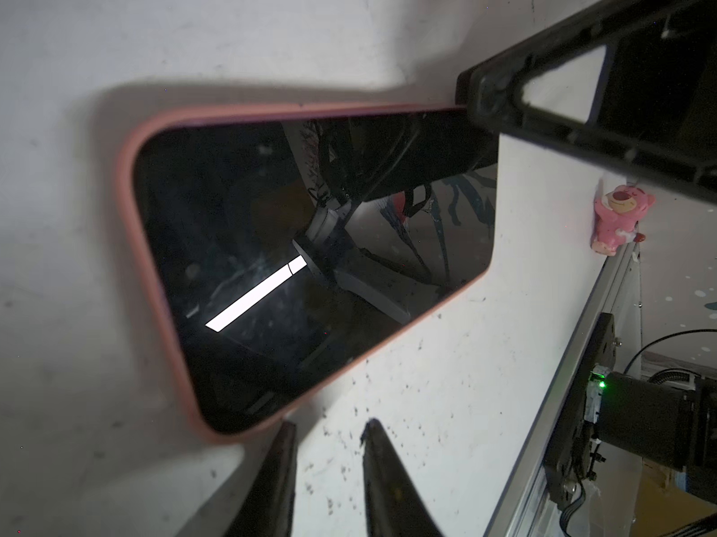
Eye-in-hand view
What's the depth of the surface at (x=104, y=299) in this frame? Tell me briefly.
Depth: 60 mm.
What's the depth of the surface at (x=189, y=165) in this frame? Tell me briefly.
Depth: 59 mm.
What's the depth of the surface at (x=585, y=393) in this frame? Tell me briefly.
Depth: 308 mm.
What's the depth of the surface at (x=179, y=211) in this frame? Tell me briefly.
Depth: 59 mm.
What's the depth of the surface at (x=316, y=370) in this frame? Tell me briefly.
Depth: 92 mm.
